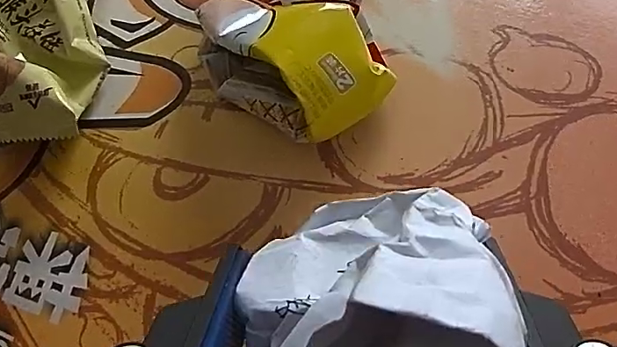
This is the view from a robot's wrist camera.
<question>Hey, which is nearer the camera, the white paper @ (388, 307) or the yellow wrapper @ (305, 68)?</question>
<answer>The white paper</answer>
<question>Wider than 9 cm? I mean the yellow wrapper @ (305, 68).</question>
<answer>No</answer>
